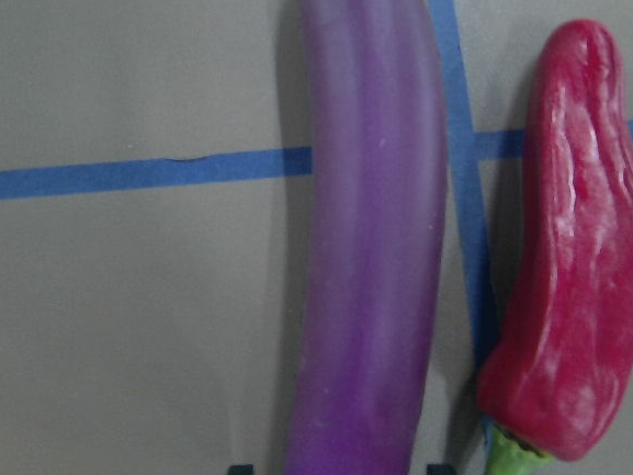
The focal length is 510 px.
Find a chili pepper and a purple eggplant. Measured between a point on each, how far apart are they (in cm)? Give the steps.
Chili pepper: pixel (553, 379), depth ≈ 14.3 cm
Purple eggplant: pixel (377, 217), depth ≈ 14.4 cm
Offset in the image plane ≈ 6.7 cm
Depth offset = 14.4 - 14.3 = 0.1 cm
Distance = √(offset in the image plane² + depth offset²) = √(6.7² + 0.1²) = 6.7 cm
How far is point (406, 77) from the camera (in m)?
0.149
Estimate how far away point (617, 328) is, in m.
0.143
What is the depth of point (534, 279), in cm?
15.2
